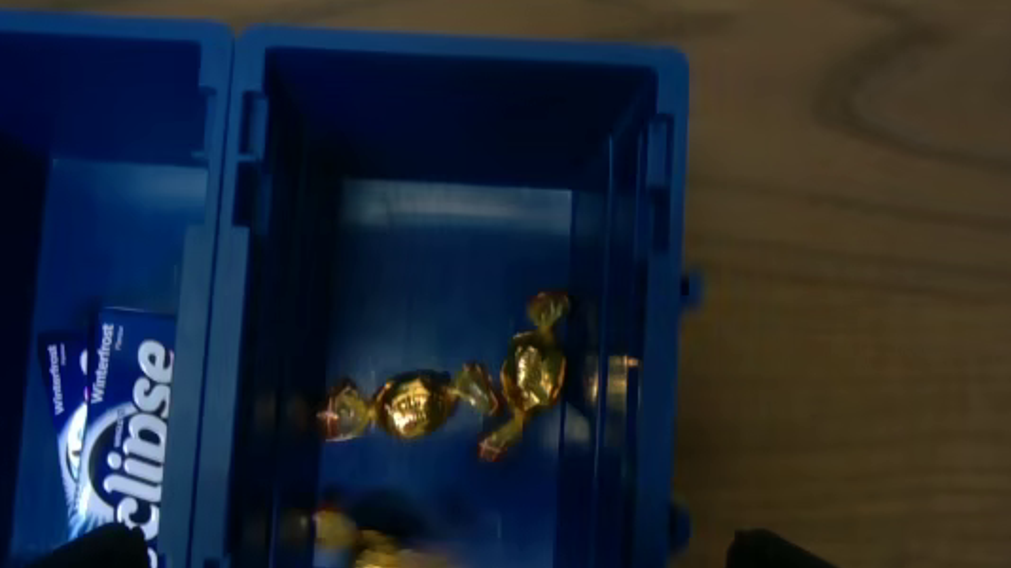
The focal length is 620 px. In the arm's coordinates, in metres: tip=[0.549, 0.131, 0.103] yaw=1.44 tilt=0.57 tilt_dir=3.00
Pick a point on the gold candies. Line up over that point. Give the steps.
Gold candies: at (430, 402)
Going straight down, the gripper lands at: (443, 453)
Offset right in the picture ≈ -0.004 m
Offset up in the picture ≈ 0.018 m
Picture right, in the arm's axes = (cos(yaw), sin(yaw)) = (cos(1.44), sin(1.44)) = (0.130, 0.991)
Picture up, in the arm's axes = (-sin(yaw), cos(yaw)) = (-0.991, 0.130)
Move = offset right × picture right + offset up × picture up = -0.004 × (0.130, 0.991) + 0.018 × (-0.991, 0.130) = (-0.018, -0.002) m
Goal = tip + move = (0.549, 0.131) + (-0.018, -0.002) = (0.531, 0.129) m
Distance to move = √((-0.018)² + (-0.002)²) = 0.018 m
Lined up already (within 0.02 m)? 0.018 < 0.02, so yes
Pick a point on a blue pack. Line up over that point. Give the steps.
Blue pack: at (116, 438)
Going straight down, the gripper lands at: (443, 453)
Offset right in the picture ≈ -0.085 m
Offset up in the picture ≈ 0.007 m
Picture right, in the arm's axes = (cos(yaw), sin(yaw)) = (cos(1.44), sin(1.44)) = (0.130, 0.991)
Picture up, in the arm's axes = (-sin(yaw), cos(yaw)) = (-0.991, 0.130)
Move = offset right × picture right + offset up × picture up = -0.085 × (0.130, 0.991) + 0.007 × (-0.991, 0.130) = (-0.018, -0.083) m
Goal = tip + move = (0.549, 0.131) + (-0.018, -0.083) = (0.531, 0.048) m
Distance to move = √((-0.018)² + (-0.083)²) = 0.085 m
Lined up already (within 0.02 m)? 0.085 ≥ 0.02, so no
